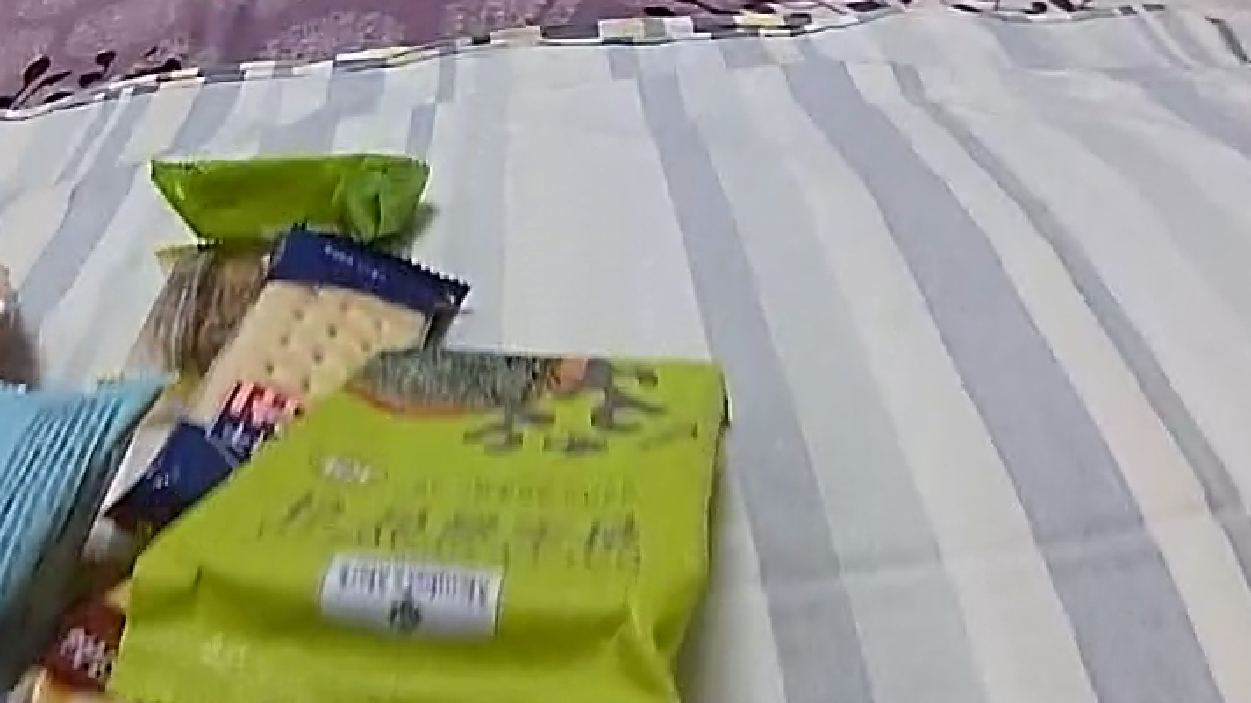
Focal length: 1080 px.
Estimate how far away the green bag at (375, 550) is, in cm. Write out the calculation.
Real size ≈ 8.6 cm
Endpoints: (169, 527), (702, 587)
Size in pixels = √((702 - 169)² + (587 - 527)²) = 536 px
Depth = focal length · real size / size in pixels = 1080 · 8.6 / 536 = 17.3 cm
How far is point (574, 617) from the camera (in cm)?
15.2
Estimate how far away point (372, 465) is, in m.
0.190
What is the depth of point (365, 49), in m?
0.647
